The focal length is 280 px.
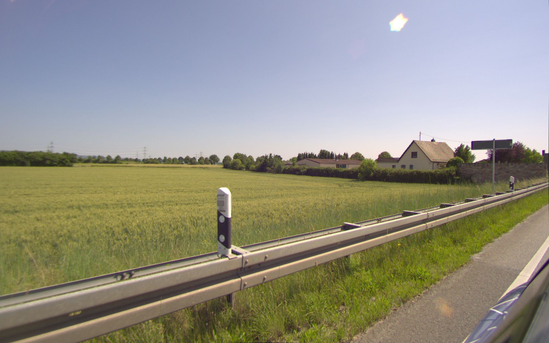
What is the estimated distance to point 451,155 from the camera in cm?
6020

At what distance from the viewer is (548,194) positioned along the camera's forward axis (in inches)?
641

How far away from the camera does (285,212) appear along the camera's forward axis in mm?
12124

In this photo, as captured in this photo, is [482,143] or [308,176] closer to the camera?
[482,143]

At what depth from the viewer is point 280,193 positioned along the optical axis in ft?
76.3

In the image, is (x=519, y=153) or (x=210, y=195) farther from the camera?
(x=519, y=153)

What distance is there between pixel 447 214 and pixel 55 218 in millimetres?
12451

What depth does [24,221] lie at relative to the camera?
9.77 m

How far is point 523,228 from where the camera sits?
7.37 meters

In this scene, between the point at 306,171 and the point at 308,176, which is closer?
the point at 308,176

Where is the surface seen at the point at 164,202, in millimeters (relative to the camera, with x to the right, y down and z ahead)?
(-6175, 1926, 16527)

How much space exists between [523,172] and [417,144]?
28836 millimetres

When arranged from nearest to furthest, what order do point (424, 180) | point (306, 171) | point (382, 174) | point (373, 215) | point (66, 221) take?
point (373, 215)
point (66, 221)
point (424, 180)
point (382, 174)
point (306, 171)

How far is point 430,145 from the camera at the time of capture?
198 feet

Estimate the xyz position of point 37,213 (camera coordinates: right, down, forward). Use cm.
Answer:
(-974, 181, 1187)

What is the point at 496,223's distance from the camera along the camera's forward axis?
7.79m

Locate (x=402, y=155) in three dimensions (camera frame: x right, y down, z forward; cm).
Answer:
(2915, -284, 6299)

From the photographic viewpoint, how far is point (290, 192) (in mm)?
24600

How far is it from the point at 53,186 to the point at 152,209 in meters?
18.1

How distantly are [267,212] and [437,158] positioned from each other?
186ft

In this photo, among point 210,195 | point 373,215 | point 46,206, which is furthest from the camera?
point 210,195

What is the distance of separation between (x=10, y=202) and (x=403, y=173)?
149ft

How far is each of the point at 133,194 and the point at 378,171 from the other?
1567 inches
